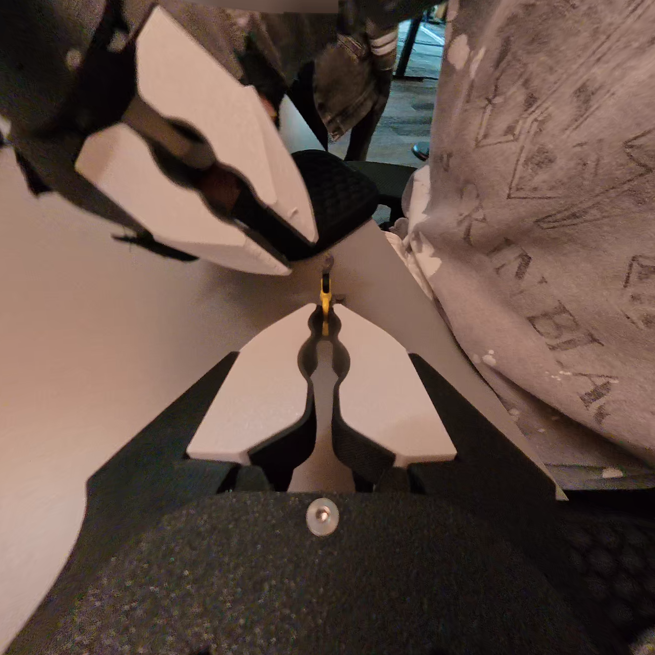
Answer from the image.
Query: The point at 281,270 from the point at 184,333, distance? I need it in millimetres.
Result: 137 millimetres
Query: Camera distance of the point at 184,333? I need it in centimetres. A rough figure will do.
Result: 21 centimetres
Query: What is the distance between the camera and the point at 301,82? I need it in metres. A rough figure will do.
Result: 0.75 metres
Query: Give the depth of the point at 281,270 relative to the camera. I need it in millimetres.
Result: 111 millimetres
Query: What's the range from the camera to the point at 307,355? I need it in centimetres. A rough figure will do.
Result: 10 centimetres
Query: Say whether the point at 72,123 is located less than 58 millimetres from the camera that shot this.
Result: No
